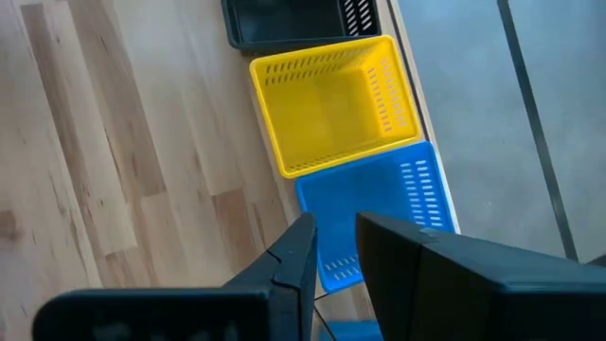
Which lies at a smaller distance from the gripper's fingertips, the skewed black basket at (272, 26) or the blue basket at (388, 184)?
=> The blue basket.
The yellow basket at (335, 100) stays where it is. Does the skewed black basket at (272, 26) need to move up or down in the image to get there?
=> Down.
